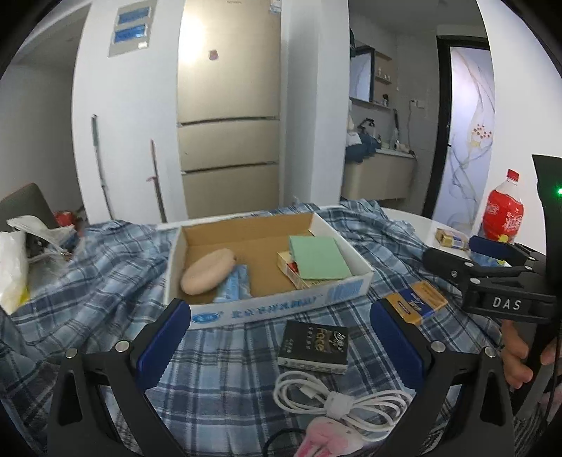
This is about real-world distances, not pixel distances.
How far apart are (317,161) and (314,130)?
194mm

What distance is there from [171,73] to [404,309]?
1.687 metres

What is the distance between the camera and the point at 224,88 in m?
0.827

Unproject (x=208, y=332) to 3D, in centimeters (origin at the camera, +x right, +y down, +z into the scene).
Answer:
(-7.6, 10.0, 20.3)

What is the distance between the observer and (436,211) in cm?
163.1

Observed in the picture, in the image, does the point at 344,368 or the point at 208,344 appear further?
the point at 208,344

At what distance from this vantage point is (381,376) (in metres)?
0.159

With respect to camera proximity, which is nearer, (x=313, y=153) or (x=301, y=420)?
(x=301, y=420)

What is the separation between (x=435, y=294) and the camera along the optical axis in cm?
22.5

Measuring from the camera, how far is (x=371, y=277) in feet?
0.805

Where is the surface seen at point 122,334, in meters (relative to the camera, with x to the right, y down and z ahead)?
(-0.174, 0.106, 0.171)

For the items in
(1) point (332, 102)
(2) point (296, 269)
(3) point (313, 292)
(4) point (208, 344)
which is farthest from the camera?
(1) point (332, 102)

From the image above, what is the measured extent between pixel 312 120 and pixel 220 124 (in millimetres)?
581

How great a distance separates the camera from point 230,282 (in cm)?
22.9

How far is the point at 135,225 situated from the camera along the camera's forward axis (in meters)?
0.368

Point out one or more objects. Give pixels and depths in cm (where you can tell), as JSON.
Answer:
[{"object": "pale blue soft pack", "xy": [233, 285], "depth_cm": 22.7}, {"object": "white plastic bag", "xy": [12, 266]}, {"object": "green sheet", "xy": [318, 256], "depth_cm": 28.3}, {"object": "coiled white cable", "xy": [337, 404]}, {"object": "black booklet", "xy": [314, 346], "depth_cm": 17.4}, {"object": "open cardboard box", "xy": [274, 306], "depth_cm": 21.4}]

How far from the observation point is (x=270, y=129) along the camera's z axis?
101.0cm

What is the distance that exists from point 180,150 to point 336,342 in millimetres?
1041
